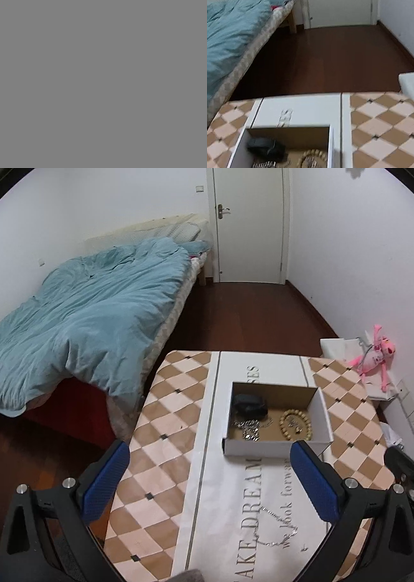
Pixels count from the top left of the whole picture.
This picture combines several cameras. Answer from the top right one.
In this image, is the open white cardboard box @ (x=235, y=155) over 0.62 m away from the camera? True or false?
False.
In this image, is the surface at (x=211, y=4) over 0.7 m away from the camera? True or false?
True.
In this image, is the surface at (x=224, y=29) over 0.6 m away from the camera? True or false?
True.
